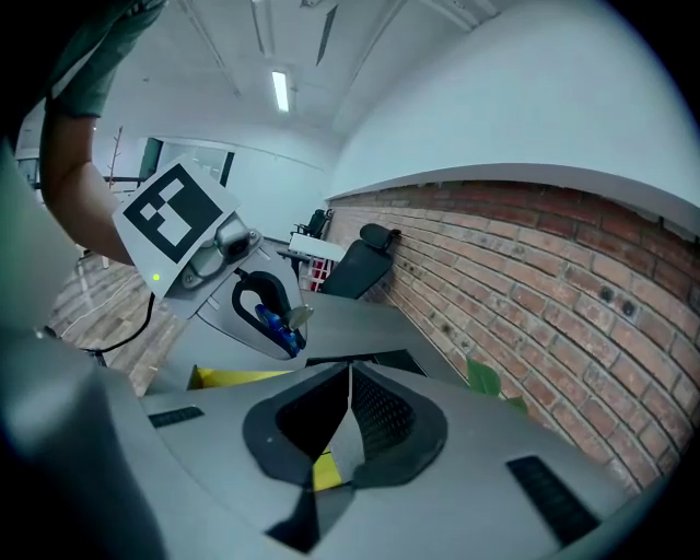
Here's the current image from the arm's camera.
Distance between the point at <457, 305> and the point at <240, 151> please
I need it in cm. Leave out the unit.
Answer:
472.2
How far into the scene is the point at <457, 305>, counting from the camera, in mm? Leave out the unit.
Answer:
543
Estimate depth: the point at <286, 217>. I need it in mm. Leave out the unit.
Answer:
3622
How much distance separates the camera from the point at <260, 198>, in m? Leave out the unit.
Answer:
3.301
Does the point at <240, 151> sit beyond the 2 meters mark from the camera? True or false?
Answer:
True.
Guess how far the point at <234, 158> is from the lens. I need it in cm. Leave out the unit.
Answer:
279.4
